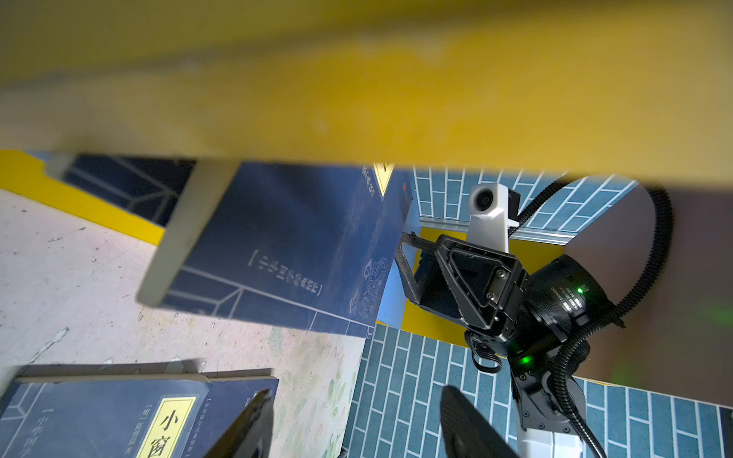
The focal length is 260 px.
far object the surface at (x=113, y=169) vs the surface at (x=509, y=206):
The surface at (x=509, y=206)
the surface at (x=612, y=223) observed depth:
318 millimeters
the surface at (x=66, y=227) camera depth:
156 millimeters
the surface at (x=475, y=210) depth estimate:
250 millimeters
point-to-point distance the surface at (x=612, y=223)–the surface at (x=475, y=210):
213 millimeters
